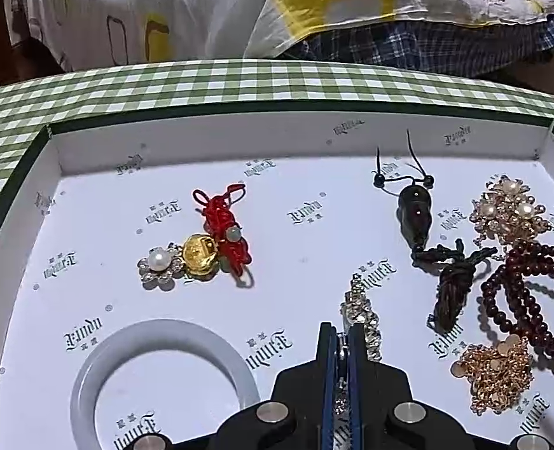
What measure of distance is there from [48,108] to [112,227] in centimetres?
22.2

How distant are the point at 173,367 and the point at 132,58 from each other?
628mm

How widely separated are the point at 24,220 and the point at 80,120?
0.06m

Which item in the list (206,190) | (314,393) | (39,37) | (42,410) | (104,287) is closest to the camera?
(314,393)

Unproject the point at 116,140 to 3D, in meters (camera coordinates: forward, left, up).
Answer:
(0.206, 0.092, 0.048)

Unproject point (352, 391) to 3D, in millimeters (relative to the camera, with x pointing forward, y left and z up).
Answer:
(88, -17, -40)

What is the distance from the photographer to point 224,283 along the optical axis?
0.533ft

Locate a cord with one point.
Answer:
(416, 210)

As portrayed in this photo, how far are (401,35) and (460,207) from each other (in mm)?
401

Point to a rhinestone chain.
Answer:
[360, 308]

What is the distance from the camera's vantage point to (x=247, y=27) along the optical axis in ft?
1.23

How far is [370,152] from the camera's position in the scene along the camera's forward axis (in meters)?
0.22

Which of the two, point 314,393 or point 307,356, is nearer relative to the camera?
point 314,393

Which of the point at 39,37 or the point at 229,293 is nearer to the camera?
the point at 229,293

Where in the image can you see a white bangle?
[165, 389]

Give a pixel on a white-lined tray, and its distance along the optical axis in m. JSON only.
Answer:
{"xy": [87, 146], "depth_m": 0.205}

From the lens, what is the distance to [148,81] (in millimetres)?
339

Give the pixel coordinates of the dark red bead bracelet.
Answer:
(526, 287)

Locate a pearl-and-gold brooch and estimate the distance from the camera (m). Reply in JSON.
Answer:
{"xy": [511, 210], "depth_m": 0.177}

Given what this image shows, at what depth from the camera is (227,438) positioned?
7.0cm

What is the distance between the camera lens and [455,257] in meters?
0.16

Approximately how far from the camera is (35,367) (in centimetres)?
13.1

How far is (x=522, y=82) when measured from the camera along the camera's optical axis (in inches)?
53.44
